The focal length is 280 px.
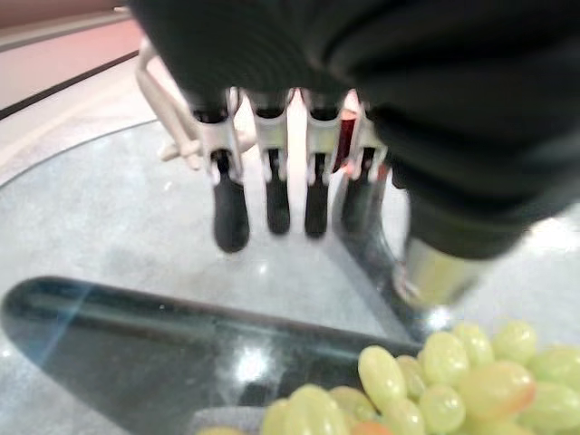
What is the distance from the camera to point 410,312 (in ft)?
0.725

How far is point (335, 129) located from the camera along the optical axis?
13.3 cm

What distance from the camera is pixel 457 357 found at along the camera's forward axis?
13.1cm

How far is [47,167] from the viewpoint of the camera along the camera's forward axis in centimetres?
30.7

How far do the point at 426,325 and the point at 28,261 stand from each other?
0.322 m

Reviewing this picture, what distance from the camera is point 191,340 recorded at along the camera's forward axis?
0.197 m

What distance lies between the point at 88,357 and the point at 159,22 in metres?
0.209

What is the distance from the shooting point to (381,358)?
135mm

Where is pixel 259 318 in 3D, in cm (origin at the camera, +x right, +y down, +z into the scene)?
(-2.7, 6.3, 21.3)

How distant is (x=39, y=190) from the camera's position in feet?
0.935

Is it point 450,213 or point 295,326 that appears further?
point 295,326

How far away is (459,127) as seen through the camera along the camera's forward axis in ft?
0.175

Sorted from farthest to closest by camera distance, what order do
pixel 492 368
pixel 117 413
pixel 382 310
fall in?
pixel 382 310
pixel 117 413
pixel 492 368

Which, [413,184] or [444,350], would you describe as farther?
[444,350]

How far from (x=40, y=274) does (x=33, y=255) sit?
0.025 meters

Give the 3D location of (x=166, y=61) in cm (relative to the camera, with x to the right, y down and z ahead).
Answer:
(-3.3, -4.5, 7.3)

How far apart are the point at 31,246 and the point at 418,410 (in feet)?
1.025

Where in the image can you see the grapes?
(435,390)
